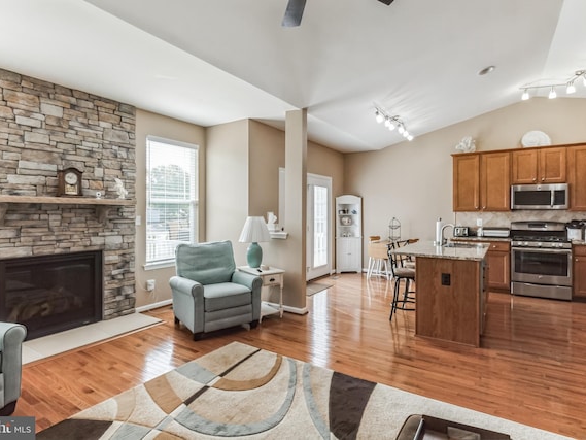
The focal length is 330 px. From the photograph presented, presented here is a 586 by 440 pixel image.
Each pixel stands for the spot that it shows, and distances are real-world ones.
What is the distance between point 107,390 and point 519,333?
4.14 m

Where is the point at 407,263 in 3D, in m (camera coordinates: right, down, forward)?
(1.77, 0.67, 5.06)

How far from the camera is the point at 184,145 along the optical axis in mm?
4982

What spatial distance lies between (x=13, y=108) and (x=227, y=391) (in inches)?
134

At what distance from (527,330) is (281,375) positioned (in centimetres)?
301

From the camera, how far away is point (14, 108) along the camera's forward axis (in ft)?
10.8

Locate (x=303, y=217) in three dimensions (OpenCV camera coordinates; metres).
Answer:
(0.14, -0.03, 4.35)

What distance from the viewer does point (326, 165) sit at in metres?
6.97

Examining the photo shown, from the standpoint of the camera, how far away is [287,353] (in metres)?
3.12

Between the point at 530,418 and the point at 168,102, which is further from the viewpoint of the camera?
the point at 168,102

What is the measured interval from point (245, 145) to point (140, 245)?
2.04 metres

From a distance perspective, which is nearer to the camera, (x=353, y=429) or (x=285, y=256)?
(x=353, y=429)

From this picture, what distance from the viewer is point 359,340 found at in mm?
3472

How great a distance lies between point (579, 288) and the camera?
16.4 feet

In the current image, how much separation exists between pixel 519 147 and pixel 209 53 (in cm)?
546

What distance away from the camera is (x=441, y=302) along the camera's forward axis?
11.5ft

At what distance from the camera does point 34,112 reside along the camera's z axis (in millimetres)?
3419

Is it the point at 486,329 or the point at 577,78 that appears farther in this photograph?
the point at 577,78

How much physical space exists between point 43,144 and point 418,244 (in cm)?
464

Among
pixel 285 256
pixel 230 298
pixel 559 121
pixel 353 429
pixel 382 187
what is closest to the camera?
pixel 353 429

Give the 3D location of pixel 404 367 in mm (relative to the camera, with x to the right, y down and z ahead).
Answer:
(977, 1294, 2876)

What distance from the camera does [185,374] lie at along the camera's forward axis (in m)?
2.72

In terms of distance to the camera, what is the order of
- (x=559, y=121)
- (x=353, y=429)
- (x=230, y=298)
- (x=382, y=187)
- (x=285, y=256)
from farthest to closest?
(x=382, y=187) > (x=559, y=121) > (x=285, y=256) > (x=230, y=298) > (x=353, y=429)
